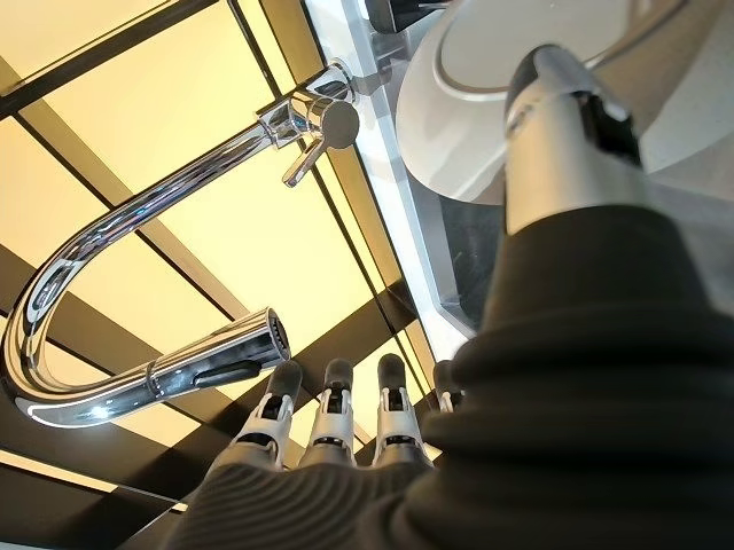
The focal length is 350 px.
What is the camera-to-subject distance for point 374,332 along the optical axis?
0.876 meters

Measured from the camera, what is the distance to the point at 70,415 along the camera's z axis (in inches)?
9.38

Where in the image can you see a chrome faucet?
(212, 351)

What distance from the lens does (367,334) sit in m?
0.875

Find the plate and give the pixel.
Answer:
[493,108]
